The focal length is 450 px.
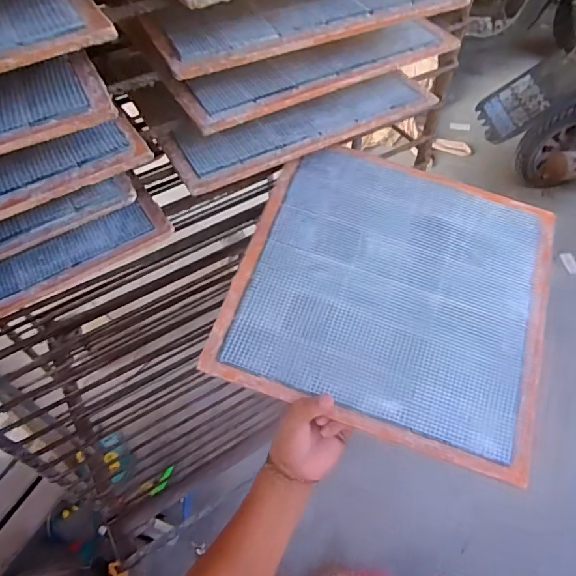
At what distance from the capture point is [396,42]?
54.2 cm

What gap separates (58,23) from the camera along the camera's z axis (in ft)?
1.138

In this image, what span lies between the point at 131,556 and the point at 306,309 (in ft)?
3.024

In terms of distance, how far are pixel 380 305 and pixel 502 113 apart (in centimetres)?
174.9

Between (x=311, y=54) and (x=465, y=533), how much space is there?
127.9 centimetres

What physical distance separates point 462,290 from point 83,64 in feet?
1.531

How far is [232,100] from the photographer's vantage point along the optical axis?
49.3 cm

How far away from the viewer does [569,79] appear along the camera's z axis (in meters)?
1.663

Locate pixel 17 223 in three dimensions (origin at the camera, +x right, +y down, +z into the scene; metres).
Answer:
(-0.282, -0.068, 0.466)

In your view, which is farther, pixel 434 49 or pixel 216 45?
pixel 434 49

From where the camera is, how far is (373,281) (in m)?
0.511

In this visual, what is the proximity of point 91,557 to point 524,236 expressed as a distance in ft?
4.303

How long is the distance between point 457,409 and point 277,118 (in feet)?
1.311

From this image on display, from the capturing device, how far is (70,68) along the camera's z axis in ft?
1.428

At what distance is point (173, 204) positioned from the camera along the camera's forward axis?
2.159 ft

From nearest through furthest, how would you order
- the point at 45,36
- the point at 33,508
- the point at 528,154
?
the point at 45,36
the point at 33,508
the point at 528,154

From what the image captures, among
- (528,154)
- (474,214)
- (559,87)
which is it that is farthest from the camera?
(528,154)

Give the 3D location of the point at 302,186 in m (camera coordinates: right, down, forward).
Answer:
(0.017, -0.127, 0.559)

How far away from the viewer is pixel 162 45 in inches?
17.91

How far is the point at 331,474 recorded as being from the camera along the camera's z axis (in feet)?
4.602

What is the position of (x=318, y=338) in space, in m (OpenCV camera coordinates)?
(0.032, 0.054, 0.480)

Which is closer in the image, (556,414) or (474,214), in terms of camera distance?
(474,214)

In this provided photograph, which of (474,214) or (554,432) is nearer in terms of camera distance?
(474,214)
